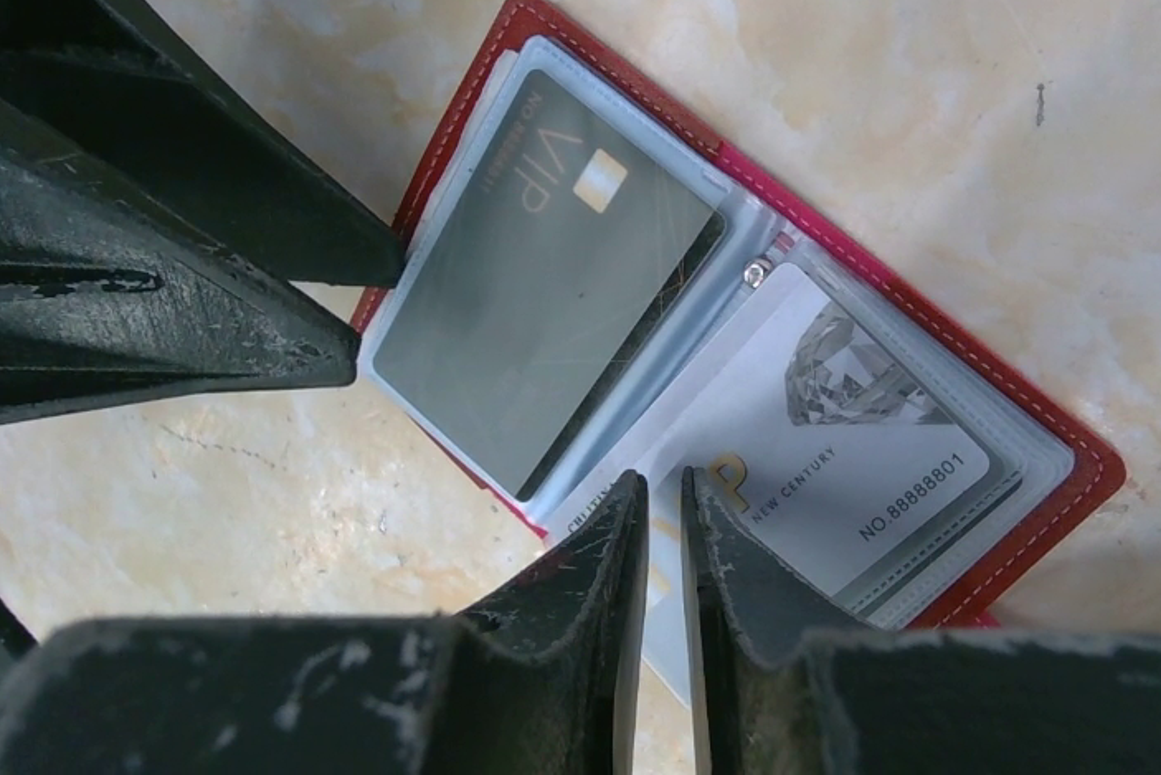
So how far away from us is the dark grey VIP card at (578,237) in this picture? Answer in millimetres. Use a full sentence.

Along the camera's viewing axis, the dark grey VIP card at (578,237) is 153 millimetres out.

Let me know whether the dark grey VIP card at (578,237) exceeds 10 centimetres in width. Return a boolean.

False

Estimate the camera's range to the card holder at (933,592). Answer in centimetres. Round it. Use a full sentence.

The card holder at (933,592) lies at roughly 14 centimetres from the camera.

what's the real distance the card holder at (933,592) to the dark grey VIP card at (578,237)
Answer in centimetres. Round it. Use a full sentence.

The distance of the card holder at (933,592) from the dark grey VIP card at (578,237) is about 10 centimetres.

